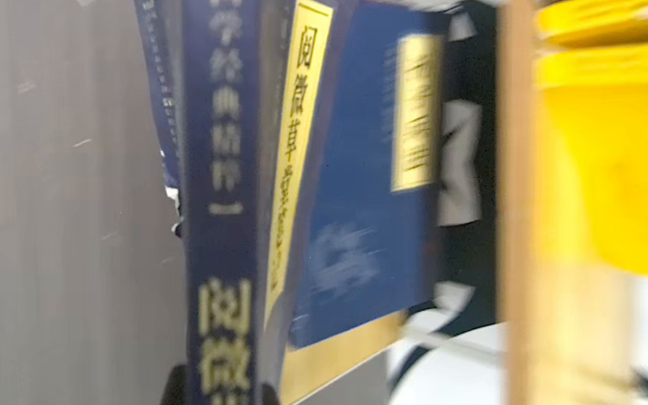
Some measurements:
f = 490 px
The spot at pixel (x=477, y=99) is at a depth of 51 centimeters.
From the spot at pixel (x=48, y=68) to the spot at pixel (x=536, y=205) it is 24 centimeters.
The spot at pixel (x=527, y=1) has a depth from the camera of 20 centimeters.
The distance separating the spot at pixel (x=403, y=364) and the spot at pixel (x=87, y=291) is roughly 41 centimeters.
